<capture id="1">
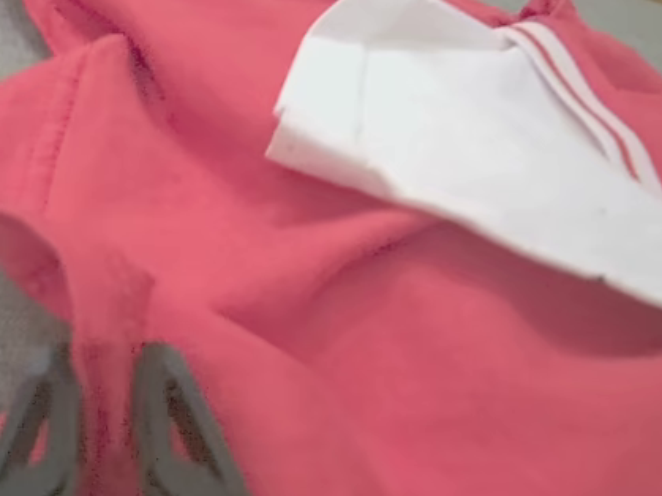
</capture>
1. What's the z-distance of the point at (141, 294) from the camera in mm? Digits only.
114
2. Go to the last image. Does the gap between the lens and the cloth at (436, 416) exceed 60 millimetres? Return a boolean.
true
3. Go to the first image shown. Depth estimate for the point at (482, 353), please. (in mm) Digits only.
141
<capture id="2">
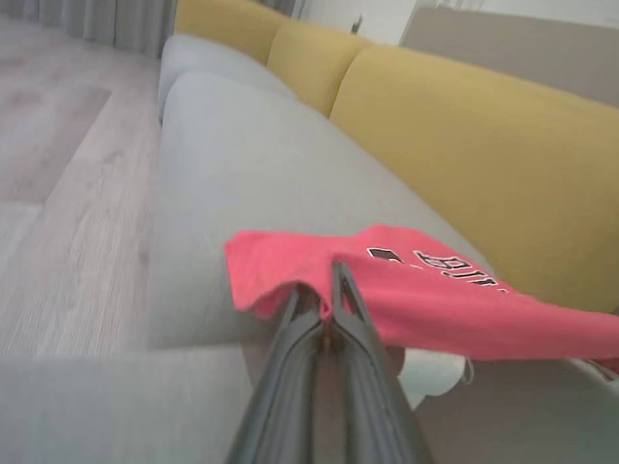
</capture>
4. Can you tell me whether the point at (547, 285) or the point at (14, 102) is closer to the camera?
point at (547, 285)
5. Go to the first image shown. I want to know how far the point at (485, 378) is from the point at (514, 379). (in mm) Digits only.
4
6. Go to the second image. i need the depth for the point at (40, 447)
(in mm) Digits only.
147
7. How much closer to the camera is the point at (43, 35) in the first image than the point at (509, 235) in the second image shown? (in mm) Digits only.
429
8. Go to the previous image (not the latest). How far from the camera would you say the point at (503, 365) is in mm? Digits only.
140
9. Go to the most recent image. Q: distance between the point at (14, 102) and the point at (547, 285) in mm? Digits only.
2129
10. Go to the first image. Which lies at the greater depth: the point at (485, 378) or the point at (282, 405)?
point at (485, 378)
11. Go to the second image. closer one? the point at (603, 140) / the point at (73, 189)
point at (603, 140)
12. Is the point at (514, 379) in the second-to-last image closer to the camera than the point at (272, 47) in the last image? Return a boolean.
true
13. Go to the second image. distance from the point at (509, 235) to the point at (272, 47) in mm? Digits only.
2074
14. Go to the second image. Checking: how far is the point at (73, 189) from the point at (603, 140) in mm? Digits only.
1330
